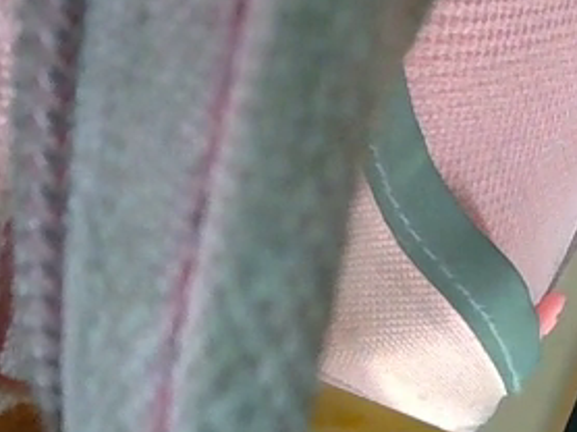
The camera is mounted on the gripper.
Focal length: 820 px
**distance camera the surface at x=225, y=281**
About 6.4 cm.

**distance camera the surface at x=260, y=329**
About 6.4 cm.

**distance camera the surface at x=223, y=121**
About 6.4 cm.

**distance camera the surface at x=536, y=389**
About 83.3 cm.

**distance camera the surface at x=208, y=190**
About 6.4 cm.

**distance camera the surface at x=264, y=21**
About 6.3 cm.

